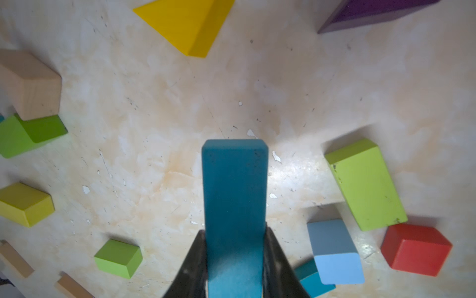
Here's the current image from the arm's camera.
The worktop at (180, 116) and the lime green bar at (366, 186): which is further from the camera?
The worktop.

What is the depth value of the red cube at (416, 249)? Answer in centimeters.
12.4 centimeters.

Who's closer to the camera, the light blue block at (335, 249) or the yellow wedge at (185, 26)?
The yellow wedge.

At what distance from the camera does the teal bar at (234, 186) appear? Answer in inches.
3.0 inches.

